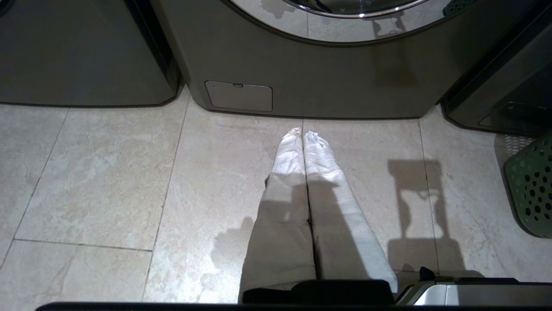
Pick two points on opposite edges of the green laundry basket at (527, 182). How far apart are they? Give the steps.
Physical size ≈ 19.6 cm
Edge pixels: (527, 146), (527, 230)
Size in pixels = 230 − 146 = 84 px
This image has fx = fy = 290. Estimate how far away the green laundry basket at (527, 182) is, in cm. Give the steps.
Distance from the camera = focal length × physical size / size in pixels = 290 × 19.6 / 84 = 67.7 cm
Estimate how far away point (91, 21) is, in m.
0.522
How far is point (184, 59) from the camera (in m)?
0.602
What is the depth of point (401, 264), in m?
0.644
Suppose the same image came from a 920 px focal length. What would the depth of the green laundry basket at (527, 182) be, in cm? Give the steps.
Distance from the camera = focal length × physical size / size in pixels = 920 × 19.6 / 84 = 214.7 cm
